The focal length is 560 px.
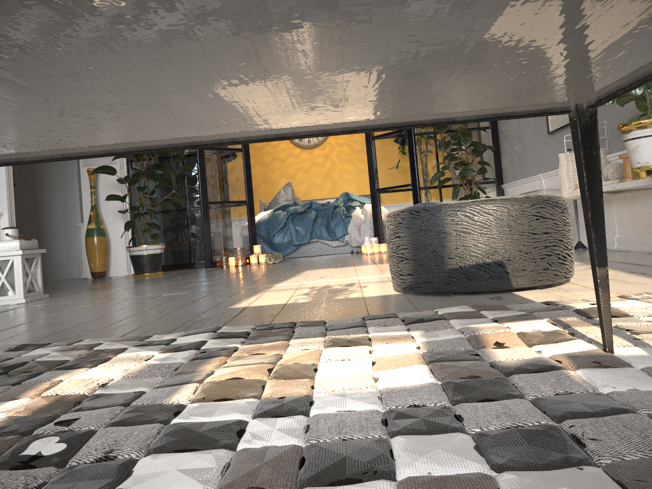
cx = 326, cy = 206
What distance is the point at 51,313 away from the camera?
2652mm

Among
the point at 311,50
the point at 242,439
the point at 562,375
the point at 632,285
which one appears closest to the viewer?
the point at 311,50

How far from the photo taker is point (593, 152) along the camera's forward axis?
97 centimetres

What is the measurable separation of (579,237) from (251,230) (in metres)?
3.29

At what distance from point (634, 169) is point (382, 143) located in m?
3.33

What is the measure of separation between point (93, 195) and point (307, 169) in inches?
144

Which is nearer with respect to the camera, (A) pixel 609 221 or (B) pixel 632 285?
(B) pixel 632 285

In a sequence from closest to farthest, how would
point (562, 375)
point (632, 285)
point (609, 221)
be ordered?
point (562, 375) < point (632, 285) < point (609, 221)

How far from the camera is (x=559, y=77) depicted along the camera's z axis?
77 cm

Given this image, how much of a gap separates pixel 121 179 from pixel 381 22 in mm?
5238

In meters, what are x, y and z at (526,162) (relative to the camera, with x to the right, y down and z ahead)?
(1.84, -0.40, 5.17)

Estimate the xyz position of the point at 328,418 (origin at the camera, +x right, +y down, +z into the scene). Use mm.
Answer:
(4, 292, 777)

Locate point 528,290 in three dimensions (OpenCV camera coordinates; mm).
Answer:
(728, 304, 2022)

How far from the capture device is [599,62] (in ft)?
2.33

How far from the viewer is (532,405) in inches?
30.0

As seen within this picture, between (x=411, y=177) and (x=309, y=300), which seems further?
(x=411, y=177)

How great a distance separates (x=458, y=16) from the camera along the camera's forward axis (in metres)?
0.50

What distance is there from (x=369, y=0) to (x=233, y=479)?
502 millimetres

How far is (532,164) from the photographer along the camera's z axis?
16.4ft

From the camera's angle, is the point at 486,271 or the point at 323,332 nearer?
the point at 323,332

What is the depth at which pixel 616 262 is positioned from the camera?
2.74m

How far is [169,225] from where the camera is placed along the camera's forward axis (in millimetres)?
5634

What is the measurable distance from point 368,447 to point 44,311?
8.69ft
